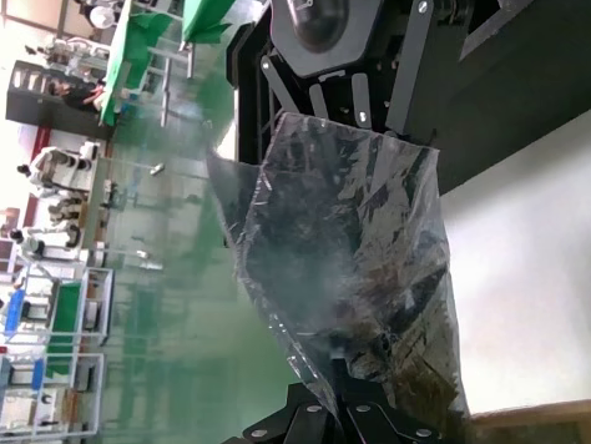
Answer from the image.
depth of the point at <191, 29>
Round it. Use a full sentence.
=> The point at <191, 29> lies at roughly 190 cm from the camera.
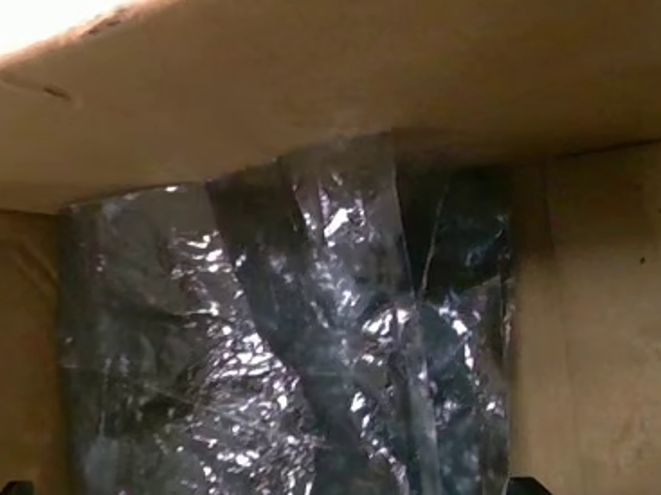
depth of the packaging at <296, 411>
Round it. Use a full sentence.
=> The packaging at <296, 411> lies at roughly 22 cm from the camera.
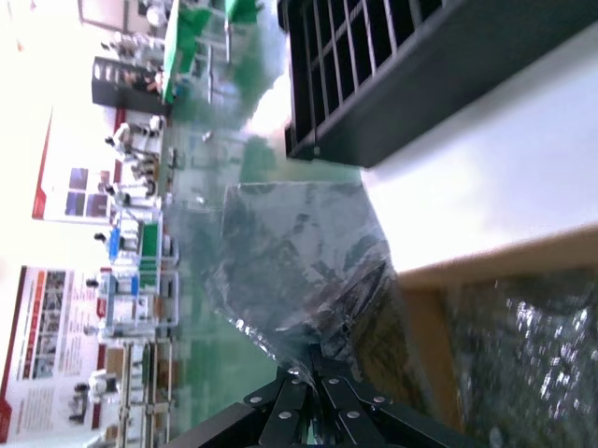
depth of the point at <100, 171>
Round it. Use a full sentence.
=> The point at <100, 171> lies at roughly 776 cm from the camera.
